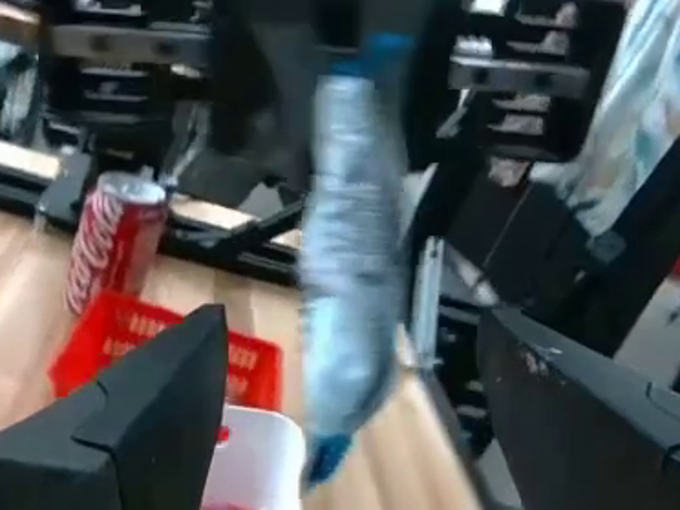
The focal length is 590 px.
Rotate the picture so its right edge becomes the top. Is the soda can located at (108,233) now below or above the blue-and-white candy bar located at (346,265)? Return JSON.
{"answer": "below"}
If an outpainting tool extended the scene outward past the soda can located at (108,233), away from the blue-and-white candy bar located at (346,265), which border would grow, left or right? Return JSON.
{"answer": "left"}
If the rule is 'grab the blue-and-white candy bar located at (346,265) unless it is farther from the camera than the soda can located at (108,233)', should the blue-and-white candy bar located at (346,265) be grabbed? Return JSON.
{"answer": "yes"}
